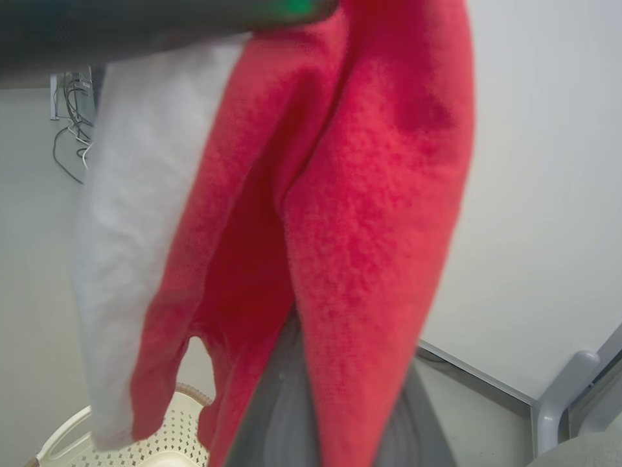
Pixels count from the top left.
### i need the depth for the spot at pixel <188, 377>
Answer in millimetres. Roughly is fine. Just the number.
639

### Tell me whether the spot at pixel <588, 92> is closer to the camera than the spot at pixel <557, 450>.
No.

### Relative to the spot at pixel <578, 159>, how far back does the spot at pixel <457, 329> sit, in millimetres? Roughly is fine. Just the number.
211

### Say the depth of the spot at pixel <607, 311>. Answer in millimetres. Roughly is fine. Just the number.
476

### What's the depth to the spot at pixel <598, 416>, in millimetres? Roughly is fine. Just the number.
528

### How much is the distance from the spot at pixel <557, 450> to the spot at pixel <607, 311>, in millimetres? Roughly is fine. Just the number.
275

